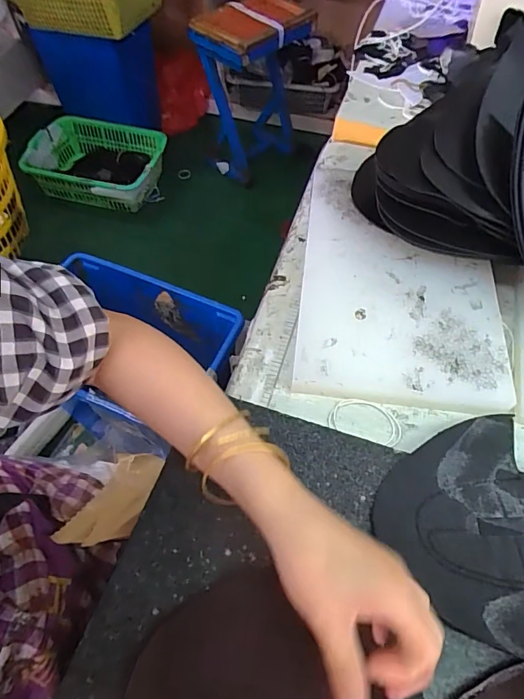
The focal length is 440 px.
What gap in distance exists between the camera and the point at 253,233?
1606 millimetres

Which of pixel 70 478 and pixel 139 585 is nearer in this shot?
pixel 139 585

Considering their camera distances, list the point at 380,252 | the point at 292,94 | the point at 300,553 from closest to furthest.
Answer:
the point at 300,553, the point at 380,252, the point at 292,94

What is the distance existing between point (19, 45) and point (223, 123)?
701 millimetres

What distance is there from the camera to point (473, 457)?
14.47 inches

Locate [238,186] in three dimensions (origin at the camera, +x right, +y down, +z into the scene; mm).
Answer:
(-87, -601, 1633)

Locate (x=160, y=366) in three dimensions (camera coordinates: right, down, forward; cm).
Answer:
(-7.5, 1.3, 32.7)

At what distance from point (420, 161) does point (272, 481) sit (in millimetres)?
347

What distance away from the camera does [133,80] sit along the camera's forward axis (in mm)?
1378

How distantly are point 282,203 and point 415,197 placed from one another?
1.260m

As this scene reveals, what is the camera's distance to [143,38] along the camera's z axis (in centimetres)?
128.2

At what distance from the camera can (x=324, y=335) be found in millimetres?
420

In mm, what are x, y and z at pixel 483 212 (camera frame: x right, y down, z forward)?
(204, -127, 409)

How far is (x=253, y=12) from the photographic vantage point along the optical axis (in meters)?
1.265

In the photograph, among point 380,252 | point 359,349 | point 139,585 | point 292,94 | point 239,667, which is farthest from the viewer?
point 292,94

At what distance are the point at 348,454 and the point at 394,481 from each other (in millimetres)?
41

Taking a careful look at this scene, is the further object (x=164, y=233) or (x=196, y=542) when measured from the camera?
(x=164, y=233)

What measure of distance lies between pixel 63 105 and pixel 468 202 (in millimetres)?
1672

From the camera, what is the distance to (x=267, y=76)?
5.075 ft

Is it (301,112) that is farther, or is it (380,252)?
(301,112)

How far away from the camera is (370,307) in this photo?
0.440m

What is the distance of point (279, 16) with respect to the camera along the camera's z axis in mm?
1271

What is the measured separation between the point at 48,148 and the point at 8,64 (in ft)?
1.032
